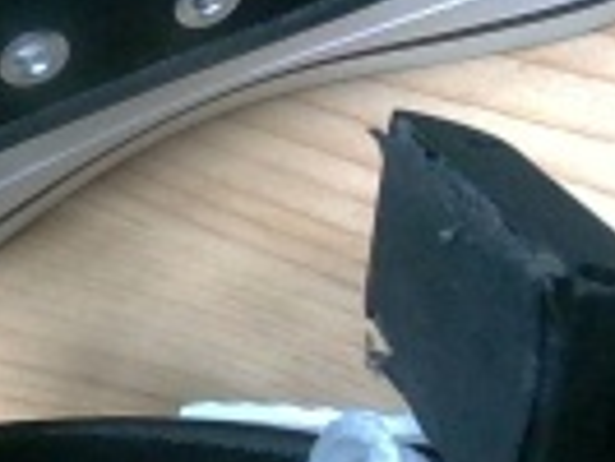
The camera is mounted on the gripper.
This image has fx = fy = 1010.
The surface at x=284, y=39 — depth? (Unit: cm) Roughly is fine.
13
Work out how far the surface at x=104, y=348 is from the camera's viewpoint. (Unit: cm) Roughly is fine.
14
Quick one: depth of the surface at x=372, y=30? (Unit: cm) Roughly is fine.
14
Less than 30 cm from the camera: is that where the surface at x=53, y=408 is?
yes
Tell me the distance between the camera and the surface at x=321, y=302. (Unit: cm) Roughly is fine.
14
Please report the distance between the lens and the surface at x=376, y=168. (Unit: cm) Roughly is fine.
16
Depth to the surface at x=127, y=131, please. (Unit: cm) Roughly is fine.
13
